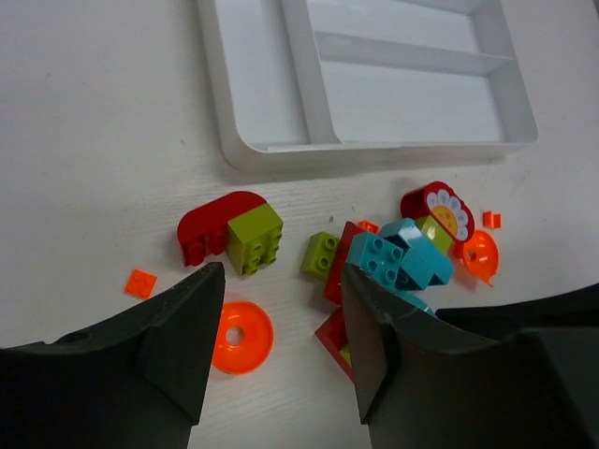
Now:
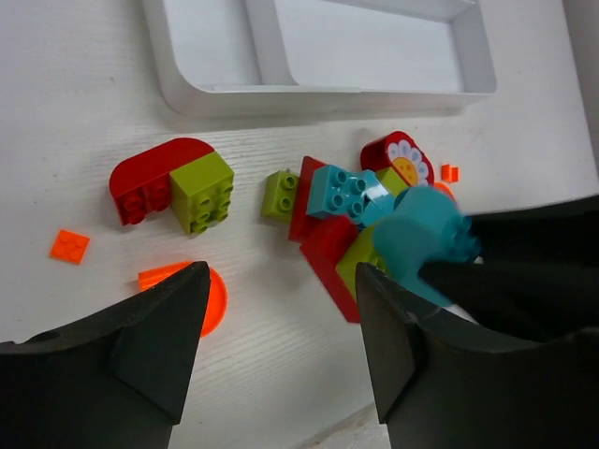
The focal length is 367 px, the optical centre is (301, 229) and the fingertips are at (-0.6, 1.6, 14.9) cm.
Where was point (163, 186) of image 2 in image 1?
[221, 233]
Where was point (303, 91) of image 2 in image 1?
[346, 148]
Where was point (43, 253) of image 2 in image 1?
[119, 288]
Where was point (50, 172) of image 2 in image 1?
[129, 220]
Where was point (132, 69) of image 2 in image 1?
[198, 132]
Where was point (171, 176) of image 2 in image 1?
[229, 224]
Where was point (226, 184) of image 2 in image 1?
[275, 232]
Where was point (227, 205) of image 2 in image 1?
[276, 250]
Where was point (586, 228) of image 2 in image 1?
out of view
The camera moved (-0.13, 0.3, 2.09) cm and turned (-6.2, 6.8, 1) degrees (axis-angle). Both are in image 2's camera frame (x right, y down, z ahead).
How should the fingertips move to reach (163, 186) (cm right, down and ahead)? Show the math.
Same point in image 1: (221, 233)
Lens distortion: small, but the point shifts too little to triangulate reliably
Depth by eye ≈ 20.0 cm
Right of the camera = (x − centre x) × depth ÷ focal length = (163 − 301) × 20.0 ÷ 367 = -7.5 cm
Down from the camera = (y − centre y) × depth ÷ focal length = (186 − 229) × 20.0 ÷ 367 = -2.3 cm
Offset = (right, down, depth) − fingertips = (-7.5, -2.3, 20.0) − (-0.6, 1.6, 14.9) = (-6.9, -3.9, 5.1) cm
Between the fingers? no
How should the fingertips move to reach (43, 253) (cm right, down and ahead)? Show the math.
Same point in image 1: (119, 288)
Lens distortion: small
Corrected for the turn = (119, 288) rotated by (6.2, -6.8, -1) degrees = (65, 254)
Shift in x = 65 − 43 = 22 px
Pixels from centre = 65 − 301 = -236 px
Depth = (focal length × move right − pixels from centre × move ahead) ÷ shift = (367 × (-0.13) − (-236) × 2.09) ÷ 22 = (-47.71 − (-493.24)) ÷ 22 = 445.53 ÷ 22 = 20.3 cm
Right of the camera ≈ -14.5 cm
Down from the camera ≈ 1.3 cm
Offset = (right, down, depth) − fingertips = (-14.5, 1.3, 20.3) − (-0.6, 1.6, 14.9) = (-13.9, -0.3, 5.4) cm
Between the fingers? no
